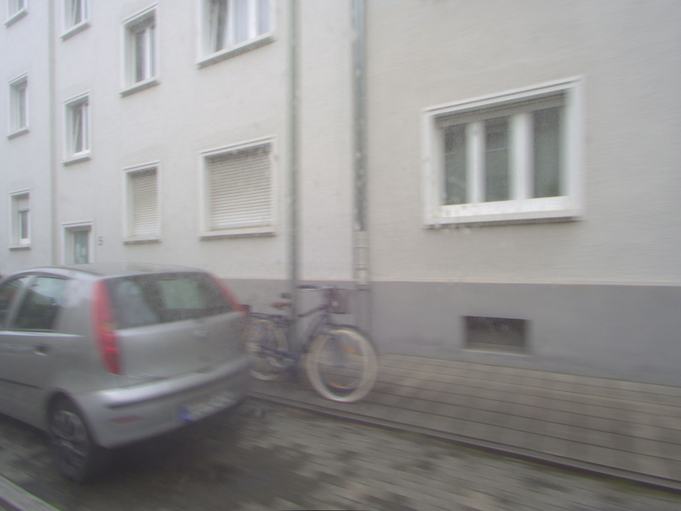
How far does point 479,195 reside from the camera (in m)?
5.75

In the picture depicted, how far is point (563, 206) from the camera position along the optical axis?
5.26 metres

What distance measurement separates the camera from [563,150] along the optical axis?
5463mm

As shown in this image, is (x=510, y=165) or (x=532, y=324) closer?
(x=532, y=324)

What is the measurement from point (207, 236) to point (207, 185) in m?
0.96

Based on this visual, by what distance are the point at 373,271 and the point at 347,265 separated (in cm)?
40

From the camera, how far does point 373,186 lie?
246 inches

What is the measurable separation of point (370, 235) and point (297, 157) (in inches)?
74.2

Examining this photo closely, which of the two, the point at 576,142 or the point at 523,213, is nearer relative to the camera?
the point at 576,142

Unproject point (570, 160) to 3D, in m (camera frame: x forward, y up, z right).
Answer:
(5.22, 1.11, 2.78)

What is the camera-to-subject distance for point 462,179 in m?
6.07

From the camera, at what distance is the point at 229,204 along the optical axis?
7.66 meters

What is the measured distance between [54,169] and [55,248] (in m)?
1.99

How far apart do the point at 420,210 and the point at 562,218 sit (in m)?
1.73

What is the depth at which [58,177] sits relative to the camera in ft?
35.0

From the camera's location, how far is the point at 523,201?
5479 mm

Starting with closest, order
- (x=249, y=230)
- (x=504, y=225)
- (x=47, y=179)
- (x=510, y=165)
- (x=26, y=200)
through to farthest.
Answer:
(x=504, y=225)
(x=510, y=165)
(x=249, y=230)
(x=47, y=179)
(x=26, y=200)

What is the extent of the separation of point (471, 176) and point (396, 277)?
167 centimetres

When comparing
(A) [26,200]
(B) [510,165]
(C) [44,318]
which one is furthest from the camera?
(A) [26,200]

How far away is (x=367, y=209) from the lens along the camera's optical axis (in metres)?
6.30

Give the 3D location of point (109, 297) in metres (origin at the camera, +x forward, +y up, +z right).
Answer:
(3.00, -0.30, -1.70)

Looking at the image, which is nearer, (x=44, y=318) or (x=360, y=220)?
(x=44, y=318)

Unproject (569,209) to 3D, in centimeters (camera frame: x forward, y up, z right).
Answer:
(521, 54, 278)
